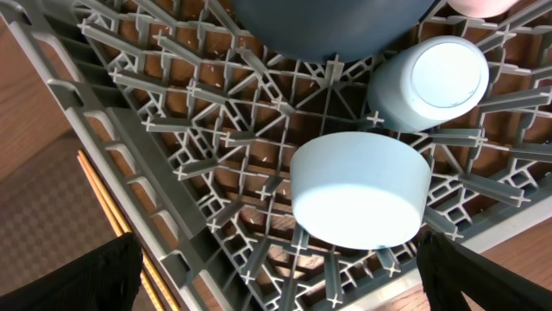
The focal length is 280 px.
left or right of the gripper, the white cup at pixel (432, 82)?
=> right
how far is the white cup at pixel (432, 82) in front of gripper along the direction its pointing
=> 12.1 centimetres
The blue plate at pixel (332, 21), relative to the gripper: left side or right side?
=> right
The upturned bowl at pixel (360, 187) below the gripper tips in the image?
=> no
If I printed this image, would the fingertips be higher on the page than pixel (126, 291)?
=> yes
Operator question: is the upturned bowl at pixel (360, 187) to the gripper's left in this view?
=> no
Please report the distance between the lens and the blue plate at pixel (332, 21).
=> 20.0 centimetres
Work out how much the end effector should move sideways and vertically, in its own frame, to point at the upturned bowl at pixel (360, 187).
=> right: 5.9 centimetres, down: 2.7 centimetres
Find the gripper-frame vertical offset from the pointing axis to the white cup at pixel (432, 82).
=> up: 3.7 centimetres
